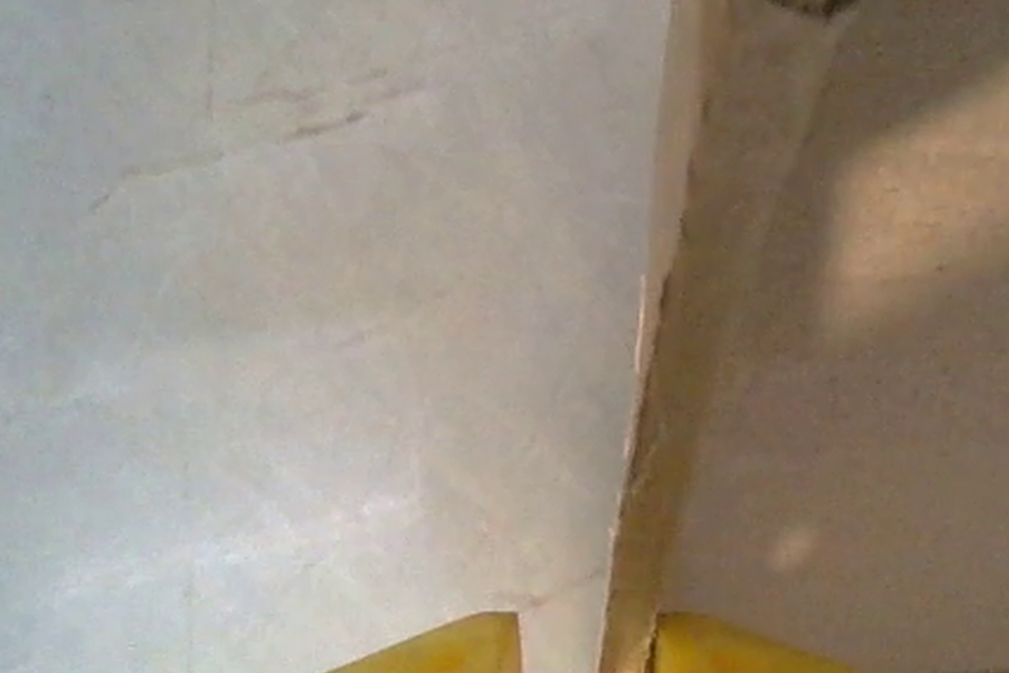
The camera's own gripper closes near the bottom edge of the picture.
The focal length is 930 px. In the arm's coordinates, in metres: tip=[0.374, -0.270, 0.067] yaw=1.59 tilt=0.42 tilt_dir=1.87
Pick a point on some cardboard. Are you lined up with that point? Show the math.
Cardboard: pixel (995, 321)
Where the gripper would land: (459, 462)
Gap right in the picture ≈ 0.075 m
Gap up in the picture ≈ 0.018 m
Picture right, in the arm's axes = (cos(yaw), sin(yaw)) = (cos(1.59), sin(1.59)) = (-0.019, 1.000)
Picture up, in the arm's axes = (-sin(yaw), cos(yaw)) = (-1.000, -0.019)
Move = gap right * picture right + gap up * picture up = 0.075 * (-0.019, 1.000) + 0.018 * (-1.000, -0.019) = (-0.019, 0.075) m
Target = tip + move = (0.374, -0.270) + (-0.019, 0.075) = (0.355, -0.195) m
Distance to move = sqrt((-0.019)^2 + 0.075^2) = 0.077 m
Lined up (within 0.02 m)? 0.077 >= 0.02, so no
